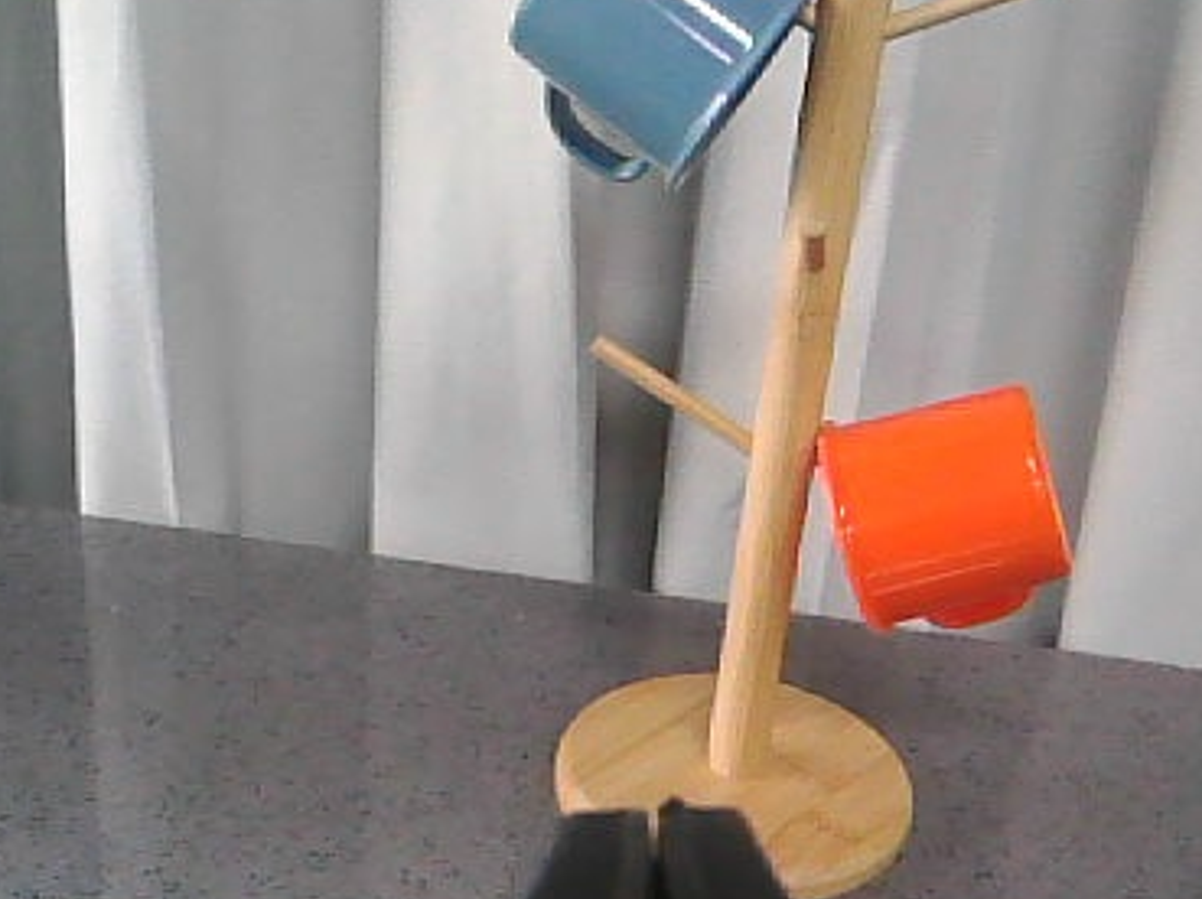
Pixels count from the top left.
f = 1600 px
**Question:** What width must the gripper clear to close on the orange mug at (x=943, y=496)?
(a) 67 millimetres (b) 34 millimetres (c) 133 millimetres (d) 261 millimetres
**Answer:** (a) 67 millimetres

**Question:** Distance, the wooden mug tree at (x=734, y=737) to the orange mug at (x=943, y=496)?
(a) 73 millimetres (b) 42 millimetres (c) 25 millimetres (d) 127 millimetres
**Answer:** (d) 127 millimetres

